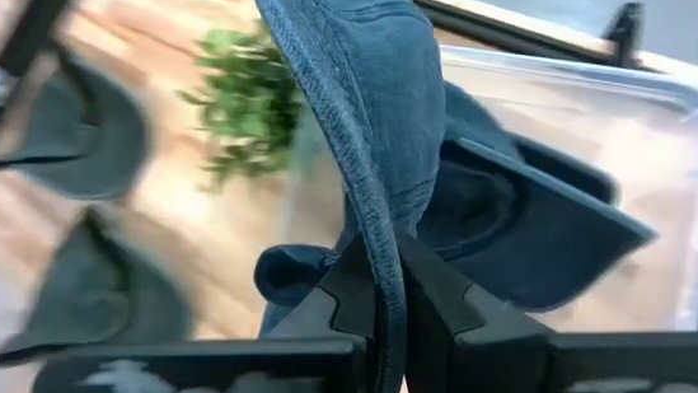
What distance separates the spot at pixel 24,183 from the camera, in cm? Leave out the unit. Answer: 58.1
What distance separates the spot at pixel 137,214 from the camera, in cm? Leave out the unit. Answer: 51.6
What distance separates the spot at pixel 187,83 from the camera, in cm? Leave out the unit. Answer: 52.7
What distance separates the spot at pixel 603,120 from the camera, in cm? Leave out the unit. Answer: 37.8
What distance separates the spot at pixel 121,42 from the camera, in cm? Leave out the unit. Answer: 57.1
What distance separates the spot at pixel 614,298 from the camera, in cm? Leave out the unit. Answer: 35.6
